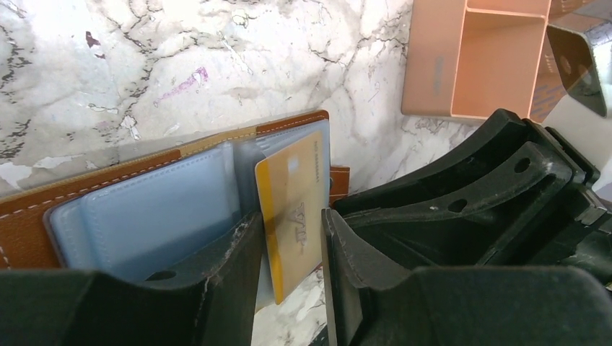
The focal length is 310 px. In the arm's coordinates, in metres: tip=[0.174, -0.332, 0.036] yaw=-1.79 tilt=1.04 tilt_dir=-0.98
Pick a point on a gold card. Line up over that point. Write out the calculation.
Gold card: pixel (289, 172)
Going straight down, the gripper lands at: (279, 212)
Gap right in the image ≈ 0.007 m
Gap up in the image ≈ 0.019 m
Image right, in the arm's axes = (cos(yaw), sin(yaw)) = (cos(-1.79), sin(-1.79)) = (-0.217, -0.976)
Image up, in the arm's axes = (-sin(yaw), cos(yaw)) = (0.976, -0.217)
Move = gap right · image right + gap up · image up = 0.007 · (-0.217, -0.976) + 0.019 · (0.976, -0.217) = (0.017, -0.011) m
New position = tip + move = (0.174, -0.332) + (0.017, -0.011) = (0.191, -0.343) m
Distance to move = √(0.017² + (-0.011)²) = 0.02025 m
Already lined up (within 0.02 m)? 0.02025 ≥ 0.02, so no
